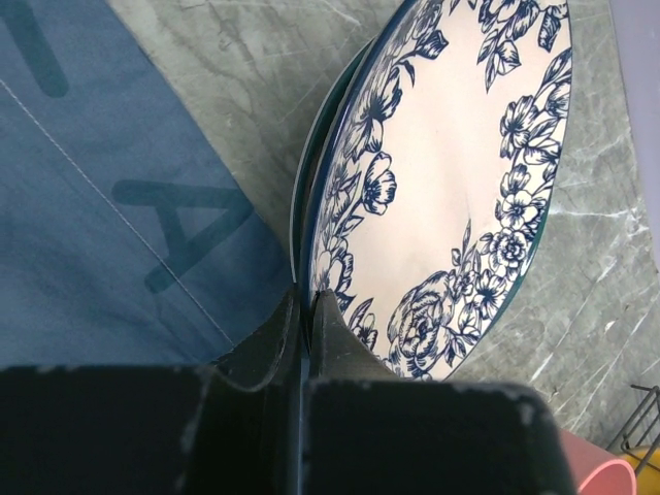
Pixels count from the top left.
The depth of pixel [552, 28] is 0.21 meters.
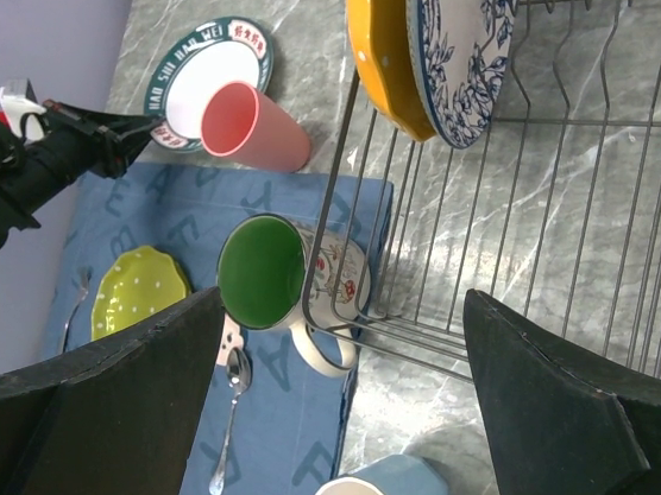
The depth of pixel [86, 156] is 0.57 meters.
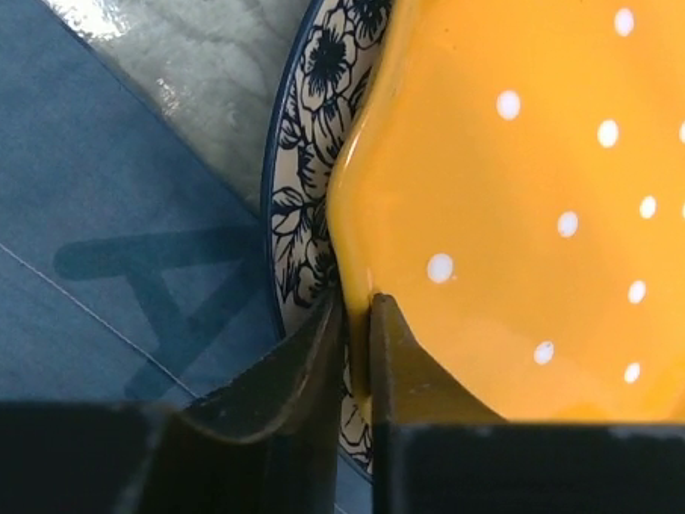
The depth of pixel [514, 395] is 0.18 meters.
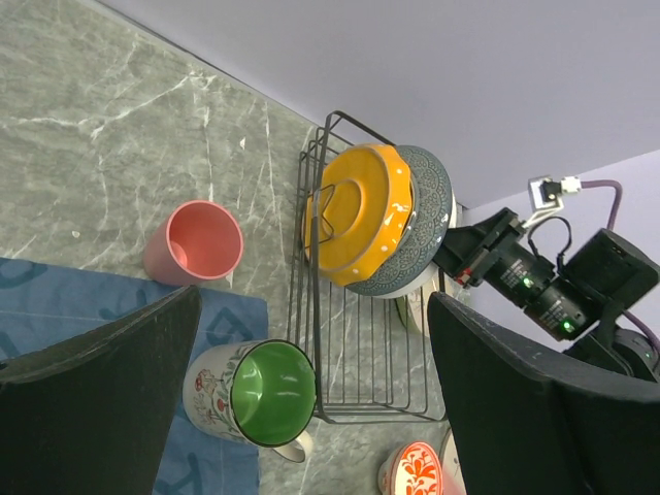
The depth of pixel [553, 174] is 0.84 meters.
